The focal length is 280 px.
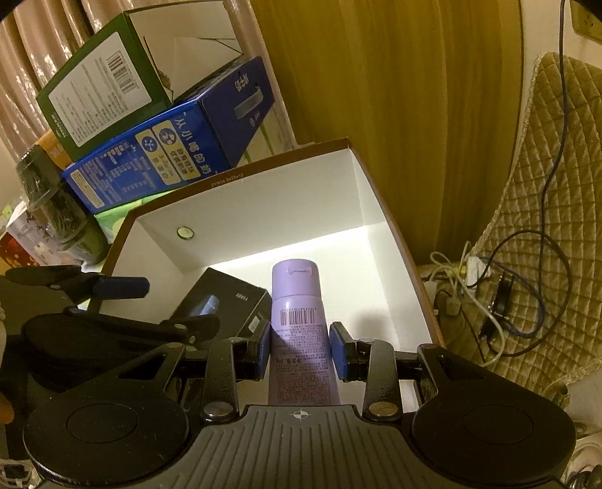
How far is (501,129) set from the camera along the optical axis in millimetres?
454

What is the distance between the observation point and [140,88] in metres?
0.213

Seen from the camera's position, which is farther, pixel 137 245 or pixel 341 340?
pixel 137 245

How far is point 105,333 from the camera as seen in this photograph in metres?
0.110

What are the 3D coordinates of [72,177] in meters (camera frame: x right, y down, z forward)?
(-0.338, -0.124, 0.304)

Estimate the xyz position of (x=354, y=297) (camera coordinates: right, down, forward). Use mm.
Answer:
(53, 36, 269)

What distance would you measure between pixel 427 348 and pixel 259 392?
0.593 feet

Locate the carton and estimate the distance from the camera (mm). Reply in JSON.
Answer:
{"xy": [226, 305], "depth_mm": 246}

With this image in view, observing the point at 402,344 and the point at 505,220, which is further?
the point at 505,220

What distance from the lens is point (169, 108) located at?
237 mm

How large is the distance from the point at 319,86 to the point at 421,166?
0.275 m

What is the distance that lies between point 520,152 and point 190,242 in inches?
23.17

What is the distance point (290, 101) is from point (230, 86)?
0.578ft

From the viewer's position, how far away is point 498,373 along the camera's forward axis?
437 mm

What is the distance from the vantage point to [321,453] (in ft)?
0.148

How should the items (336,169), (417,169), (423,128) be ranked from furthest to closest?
(417,169), (423,128), (336,169)

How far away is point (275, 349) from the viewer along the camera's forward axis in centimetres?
12.8

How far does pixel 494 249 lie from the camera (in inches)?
21.02

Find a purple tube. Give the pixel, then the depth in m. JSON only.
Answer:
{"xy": [297, 312], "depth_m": 0.136}

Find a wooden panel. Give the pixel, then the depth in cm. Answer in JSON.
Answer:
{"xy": [395, 94], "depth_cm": 41.7}
